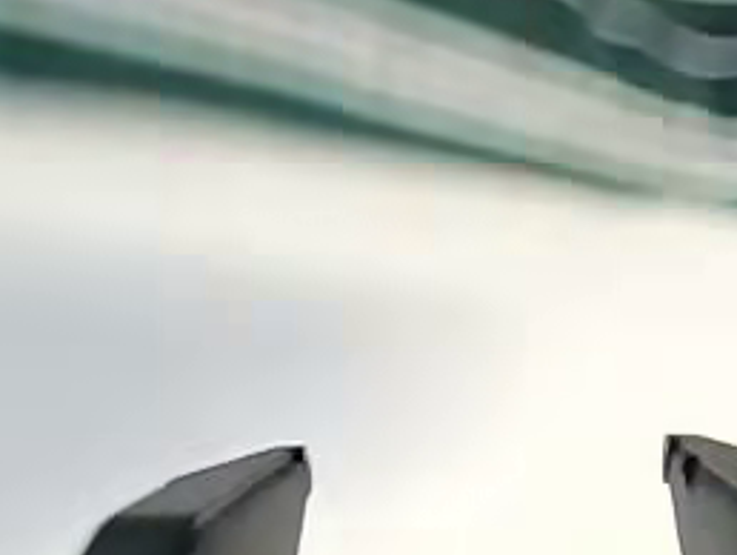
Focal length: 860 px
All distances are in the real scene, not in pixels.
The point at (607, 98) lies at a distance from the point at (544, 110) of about 1.4 cm.
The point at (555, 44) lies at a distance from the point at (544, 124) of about 1.4 cm.
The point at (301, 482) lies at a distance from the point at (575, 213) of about 8.6 cm.
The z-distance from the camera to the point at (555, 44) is 15.2 cm.
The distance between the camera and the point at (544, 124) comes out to 15.2 cm.
